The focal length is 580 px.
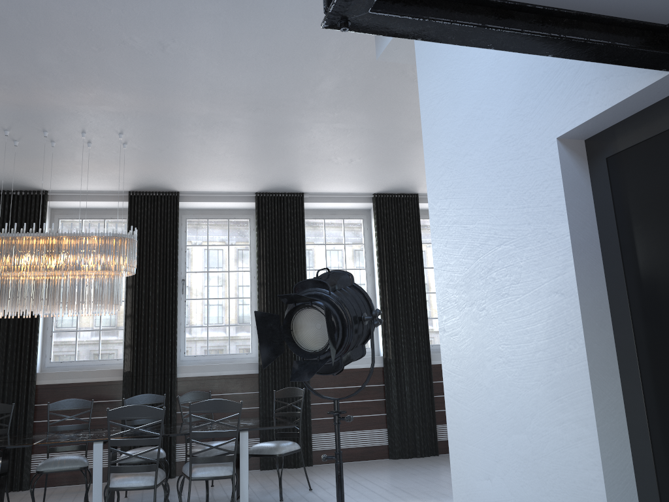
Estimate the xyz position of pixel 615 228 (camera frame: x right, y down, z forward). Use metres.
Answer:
(0.89, 0.00, 1.83)

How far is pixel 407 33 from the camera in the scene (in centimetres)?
127

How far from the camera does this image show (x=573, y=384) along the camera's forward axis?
184cm

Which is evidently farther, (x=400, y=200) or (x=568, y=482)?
(x=400, y=200)

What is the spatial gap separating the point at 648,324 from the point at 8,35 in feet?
12.8

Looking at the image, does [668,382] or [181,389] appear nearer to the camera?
[668,382]

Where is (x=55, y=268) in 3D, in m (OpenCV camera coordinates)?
(-2.34, 0.35, 4.87)

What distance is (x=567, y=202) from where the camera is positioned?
1896 millimetres

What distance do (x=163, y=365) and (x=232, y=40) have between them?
13.7ft

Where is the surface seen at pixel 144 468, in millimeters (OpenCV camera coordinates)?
(-1374, 1741, 4191)

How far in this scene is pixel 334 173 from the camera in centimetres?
673

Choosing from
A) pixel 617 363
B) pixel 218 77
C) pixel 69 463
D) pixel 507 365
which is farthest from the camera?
pixel 69 463

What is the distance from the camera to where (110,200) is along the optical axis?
7.05m

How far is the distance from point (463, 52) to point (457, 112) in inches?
10.3

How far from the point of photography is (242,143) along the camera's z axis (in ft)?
18.6

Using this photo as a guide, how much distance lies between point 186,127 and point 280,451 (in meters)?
3.06

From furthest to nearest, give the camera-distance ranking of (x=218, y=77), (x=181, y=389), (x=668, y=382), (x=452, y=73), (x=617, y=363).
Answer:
(x=181, y=389), (x=218, y=77), (x=452, y=73), (x=617, y=363), (x=668, y=382)

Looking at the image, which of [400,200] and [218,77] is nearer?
[218,77]

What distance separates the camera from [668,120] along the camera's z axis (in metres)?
1.65

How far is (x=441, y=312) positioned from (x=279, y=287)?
4.61 metres

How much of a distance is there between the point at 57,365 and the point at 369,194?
4.34 m

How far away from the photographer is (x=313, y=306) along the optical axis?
86.9 inches

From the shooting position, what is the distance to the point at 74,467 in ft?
16.7
